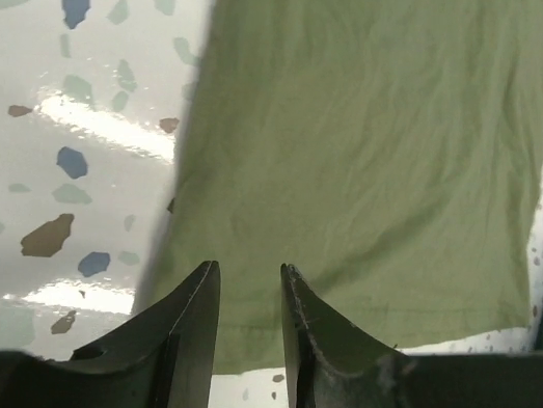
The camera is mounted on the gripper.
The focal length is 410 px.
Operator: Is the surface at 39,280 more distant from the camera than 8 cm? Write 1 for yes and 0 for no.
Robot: 1
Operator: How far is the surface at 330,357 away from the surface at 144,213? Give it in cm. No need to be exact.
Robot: Approx. 17 cm
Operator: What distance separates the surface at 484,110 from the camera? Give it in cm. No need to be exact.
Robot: Approx. 42 cm
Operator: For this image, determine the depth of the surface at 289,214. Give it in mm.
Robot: Approx. 275 mm
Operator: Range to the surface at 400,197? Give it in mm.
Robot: Approx. 347 mm
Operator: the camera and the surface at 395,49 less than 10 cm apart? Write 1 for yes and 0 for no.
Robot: 0
